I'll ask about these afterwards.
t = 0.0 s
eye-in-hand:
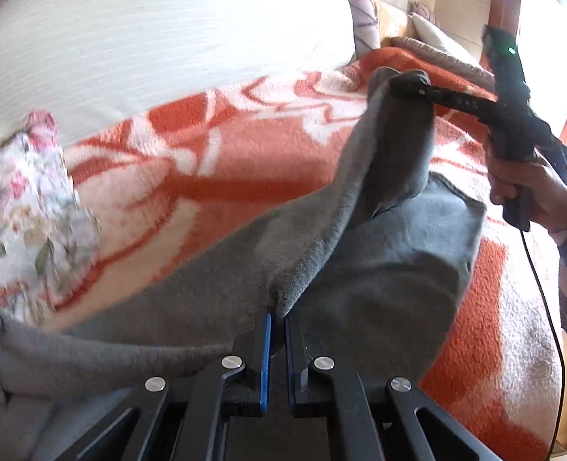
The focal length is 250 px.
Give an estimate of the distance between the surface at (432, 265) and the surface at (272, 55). About 51.5 cm, straight-line.
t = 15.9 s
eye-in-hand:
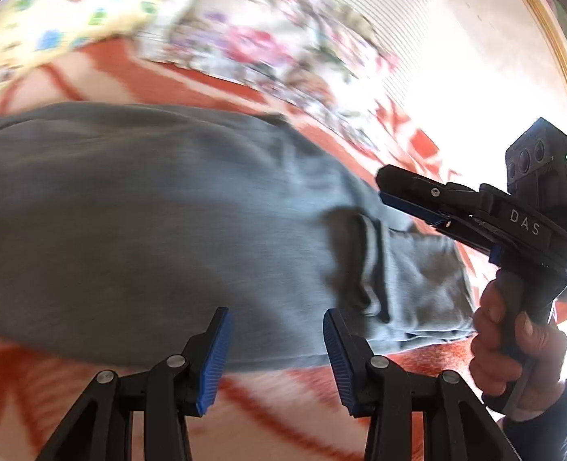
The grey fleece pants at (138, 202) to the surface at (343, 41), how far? They're about 47.1 cm apart.
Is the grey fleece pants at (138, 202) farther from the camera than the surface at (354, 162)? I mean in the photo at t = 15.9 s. no
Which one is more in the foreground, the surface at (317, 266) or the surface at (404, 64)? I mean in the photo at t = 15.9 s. Going with the surface at (317, 266).
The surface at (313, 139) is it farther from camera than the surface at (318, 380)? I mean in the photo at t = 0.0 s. yes
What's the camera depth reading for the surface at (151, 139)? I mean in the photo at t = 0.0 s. I'd estimate 36.6 cm.
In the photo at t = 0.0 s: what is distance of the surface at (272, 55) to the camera Its depth is about 45.6 cm.
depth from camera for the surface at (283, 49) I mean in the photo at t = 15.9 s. Around 33.6 cm.
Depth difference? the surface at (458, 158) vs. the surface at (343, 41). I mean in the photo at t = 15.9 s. Depth difference is 27.4 cm.
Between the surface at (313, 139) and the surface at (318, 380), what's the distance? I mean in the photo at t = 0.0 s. Straight line: 35.9 cm.
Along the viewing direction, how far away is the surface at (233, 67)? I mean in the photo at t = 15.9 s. I'd estimate 32.3 cm.
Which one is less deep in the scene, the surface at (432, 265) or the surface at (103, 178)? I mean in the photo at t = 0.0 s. the surface at (432, 265)
